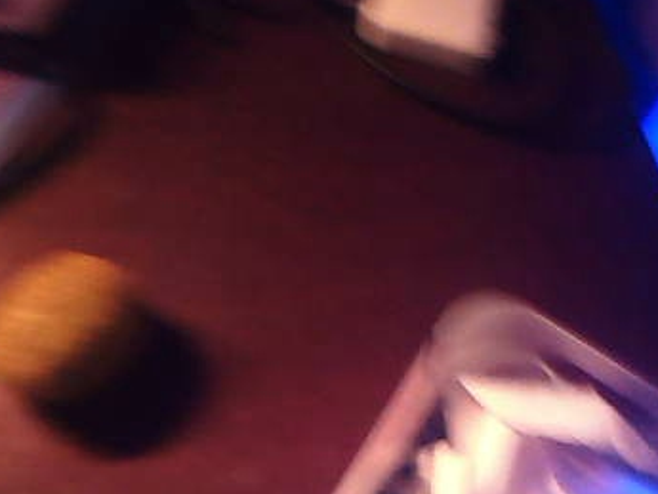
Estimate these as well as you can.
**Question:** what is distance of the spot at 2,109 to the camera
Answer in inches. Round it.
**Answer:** about 20 inches

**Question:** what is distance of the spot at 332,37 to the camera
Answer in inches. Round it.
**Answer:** about 23 inches

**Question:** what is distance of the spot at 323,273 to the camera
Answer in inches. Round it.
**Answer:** about 19 inches

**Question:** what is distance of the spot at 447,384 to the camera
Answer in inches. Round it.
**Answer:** about 15 inches

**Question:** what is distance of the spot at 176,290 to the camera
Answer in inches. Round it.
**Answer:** about 19 inches

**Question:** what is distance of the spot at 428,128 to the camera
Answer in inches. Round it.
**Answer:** about 22 inches

